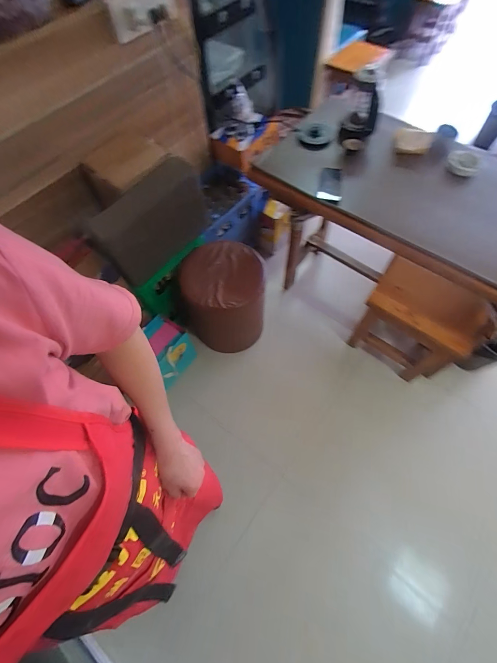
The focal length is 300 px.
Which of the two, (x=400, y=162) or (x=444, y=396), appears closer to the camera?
(x=400, y=162)

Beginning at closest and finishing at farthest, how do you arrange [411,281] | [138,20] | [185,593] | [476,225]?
[138,20], [476,225], [411,281], [185,593]

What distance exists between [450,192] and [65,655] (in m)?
2.159

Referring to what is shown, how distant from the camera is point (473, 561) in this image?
1.458 metres

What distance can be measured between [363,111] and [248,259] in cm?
73.6

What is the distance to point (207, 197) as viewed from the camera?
149.1cm

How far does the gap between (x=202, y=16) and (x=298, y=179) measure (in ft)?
2.236

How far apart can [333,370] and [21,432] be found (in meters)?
1.934

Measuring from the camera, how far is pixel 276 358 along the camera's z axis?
6.765ft

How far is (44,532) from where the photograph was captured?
0.204 metres

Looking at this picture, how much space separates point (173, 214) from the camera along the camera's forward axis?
1076 millimetres

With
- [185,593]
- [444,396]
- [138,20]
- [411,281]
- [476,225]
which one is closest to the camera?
[138,20]

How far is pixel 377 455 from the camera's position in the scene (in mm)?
1846

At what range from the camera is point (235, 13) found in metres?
1.181

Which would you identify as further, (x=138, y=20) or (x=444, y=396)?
(x=444, y=396)

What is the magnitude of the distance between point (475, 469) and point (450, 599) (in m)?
0.641

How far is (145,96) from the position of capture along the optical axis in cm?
102.2

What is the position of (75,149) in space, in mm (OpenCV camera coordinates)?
(-550, -578, 947)

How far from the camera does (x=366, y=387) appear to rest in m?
1.909

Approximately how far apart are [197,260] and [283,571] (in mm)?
1575

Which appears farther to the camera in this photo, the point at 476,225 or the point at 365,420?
the point at 365,420

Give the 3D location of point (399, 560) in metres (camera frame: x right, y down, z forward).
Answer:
(0.782, 1.183, 1.545)

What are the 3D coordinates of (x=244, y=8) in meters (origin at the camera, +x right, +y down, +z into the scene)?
(-0.015, -1.302, 1.206)
